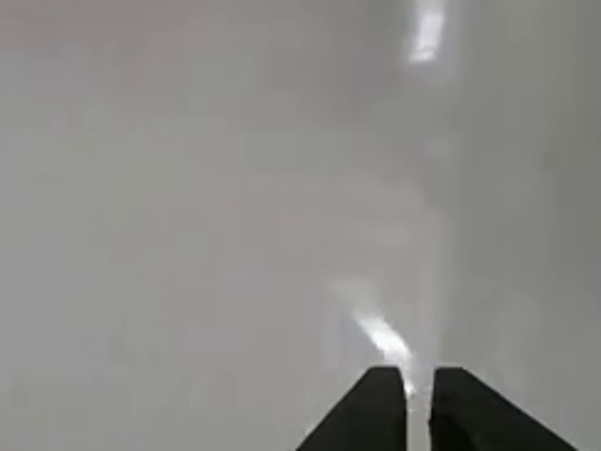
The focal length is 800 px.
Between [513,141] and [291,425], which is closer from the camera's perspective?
[291,425]

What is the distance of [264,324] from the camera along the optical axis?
36.7 cm

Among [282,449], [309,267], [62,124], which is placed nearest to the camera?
[282,449]

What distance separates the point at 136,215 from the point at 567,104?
233mm

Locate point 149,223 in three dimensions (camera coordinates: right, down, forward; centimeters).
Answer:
(-7.3, -0.1, 39.3)

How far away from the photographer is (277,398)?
13.77 inches

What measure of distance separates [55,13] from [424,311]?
0.265 meters

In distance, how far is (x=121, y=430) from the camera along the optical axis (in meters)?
0.344

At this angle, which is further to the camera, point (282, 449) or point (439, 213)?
point (439, 213)

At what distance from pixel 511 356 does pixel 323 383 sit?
86 millimetres

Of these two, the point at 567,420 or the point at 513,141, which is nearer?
the point at 567,420

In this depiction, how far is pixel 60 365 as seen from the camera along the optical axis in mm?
359

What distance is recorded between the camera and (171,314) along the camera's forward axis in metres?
0.370

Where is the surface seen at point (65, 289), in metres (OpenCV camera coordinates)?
(-0.109, 0.030, 0.376)

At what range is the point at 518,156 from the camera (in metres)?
0.409

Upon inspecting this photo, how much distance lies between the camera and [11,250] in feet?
1.269

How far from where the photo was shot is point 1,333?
1.203ft

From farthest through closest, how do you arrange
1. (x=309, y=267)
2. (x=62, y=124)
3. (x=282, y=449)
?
(x=62, y=124)
(x=309, y=267)
(x=282, y=449)

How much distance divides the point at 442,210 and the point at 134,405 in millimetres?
173

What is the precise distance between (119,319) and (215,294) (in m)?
0.045

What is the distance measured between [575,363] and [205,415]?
0.168 m

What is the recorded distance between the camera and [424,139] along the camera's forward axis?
0.414m

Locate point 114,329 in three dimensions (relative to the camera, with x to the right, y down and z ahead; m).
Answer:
(-0.084, 0.047, 0.366)
